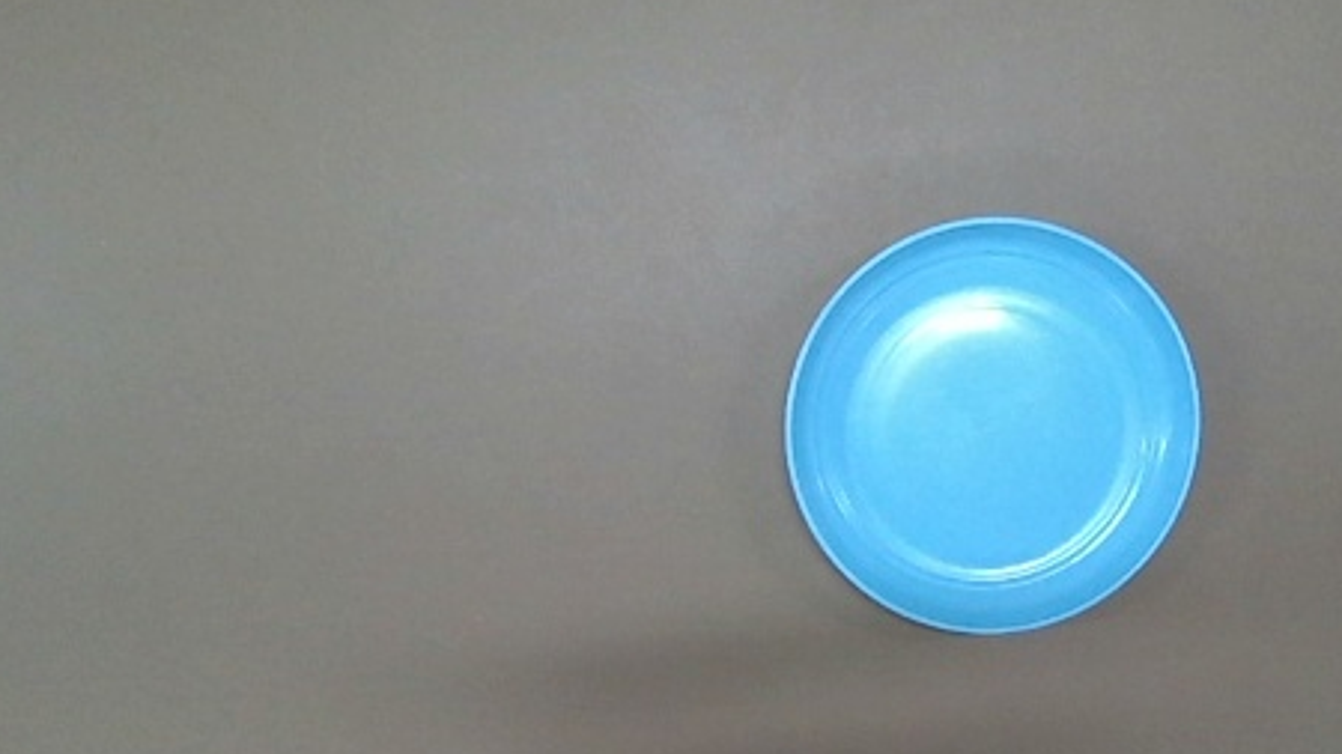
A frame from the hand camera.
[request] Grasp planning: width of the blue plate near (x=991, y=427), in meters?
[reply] around 0.196 meters
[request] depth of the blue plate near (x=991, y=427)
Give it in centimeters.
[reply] around 56.5 centimeters
